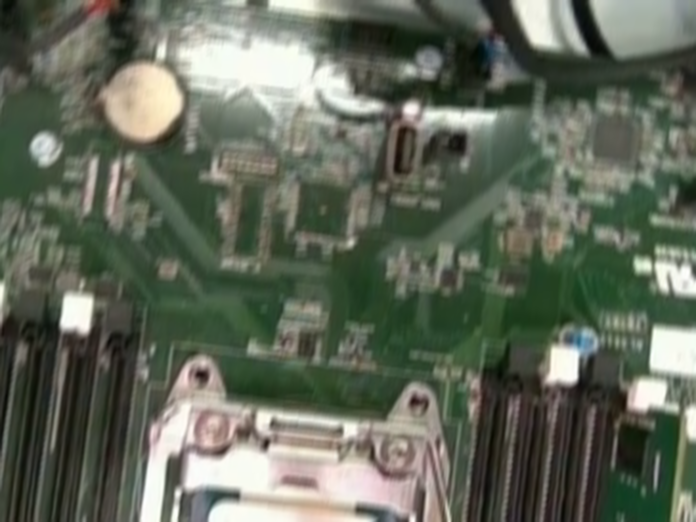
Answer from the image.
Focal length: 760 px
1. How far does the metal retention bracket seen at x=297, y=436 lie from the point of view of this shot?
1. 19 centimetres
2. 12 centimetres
1. 19 centimetres
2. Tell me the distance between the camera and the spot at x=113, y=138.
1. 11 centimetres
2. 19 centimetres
2. 19 centimetres
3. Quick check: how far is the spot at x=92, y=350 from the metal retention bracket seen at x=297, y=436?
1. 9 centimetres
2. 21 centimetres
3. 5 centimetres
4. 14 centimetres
3. 5 centimetres
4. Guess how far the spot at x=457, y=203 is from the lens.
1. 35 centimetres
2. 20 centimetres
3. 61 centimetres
2. 20 centimetres
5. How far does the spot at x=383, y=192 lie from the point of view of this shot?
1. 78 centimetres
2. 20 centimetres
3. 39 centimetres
2. 20 centimetres
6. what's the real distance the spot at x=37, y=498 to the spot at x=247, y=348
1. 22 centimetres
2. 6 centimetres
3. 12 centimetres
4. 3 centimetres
2. 6 centimetres
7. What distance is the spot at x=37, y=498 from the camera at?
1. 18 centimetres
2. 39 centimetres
1. 18 centimetres
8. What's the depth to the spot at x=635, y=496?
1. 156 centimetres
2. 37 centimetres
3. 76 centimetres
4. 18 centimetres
4. 18 centimetres
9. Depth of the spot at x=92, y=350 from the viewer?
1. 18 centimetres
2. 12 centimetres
1. 18 centimetres
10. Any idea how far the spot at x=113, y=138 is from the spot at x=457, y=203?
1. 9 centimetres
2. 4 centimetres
1. 9 centimetres
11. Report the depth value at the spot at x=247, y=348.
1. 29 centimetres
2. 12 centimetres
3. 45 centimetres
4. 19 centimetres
4. 19 centimetres
